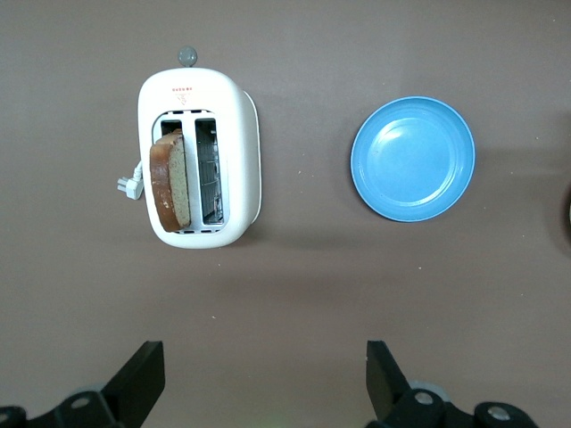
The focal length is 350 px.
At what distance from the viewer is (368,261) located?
60.6 cm

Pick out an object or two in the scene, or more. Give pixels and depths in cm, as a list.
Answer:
- toaster [198,166]: 42.6 cm

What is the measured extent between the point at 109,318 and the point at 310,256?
0.391m

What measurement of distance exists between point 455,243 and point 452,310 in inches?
4.90

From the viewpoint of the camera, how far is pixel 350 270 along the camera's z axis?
23.98 inches

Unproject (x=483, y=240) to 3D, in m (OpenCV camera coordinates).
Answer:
(0.337, 0.039, 0.595)

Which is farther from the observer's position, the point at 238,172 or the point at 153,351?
the point at 238,172

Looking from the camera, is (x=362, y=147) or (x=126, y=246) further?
(x=126, y=246)

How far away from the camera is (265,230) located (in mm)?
599

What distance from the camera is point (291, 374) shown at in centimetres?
64.8

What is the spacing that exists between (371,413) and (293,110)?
58.1 centimetres

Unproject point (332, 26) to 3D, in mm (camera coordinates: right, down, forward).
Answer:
(69, -300, 537)

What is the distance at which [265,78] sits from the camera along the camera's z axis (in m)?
0.554

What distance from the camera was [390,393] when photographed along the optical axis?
0.114 meters

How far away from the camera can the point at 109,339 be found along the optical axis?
2.109 ft

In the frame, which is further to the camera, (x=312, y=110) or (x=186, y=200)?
(x=312, y=110)

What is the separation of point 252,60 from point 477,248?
49.4 cm

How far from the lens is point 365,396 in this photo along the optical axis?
0.654 metres
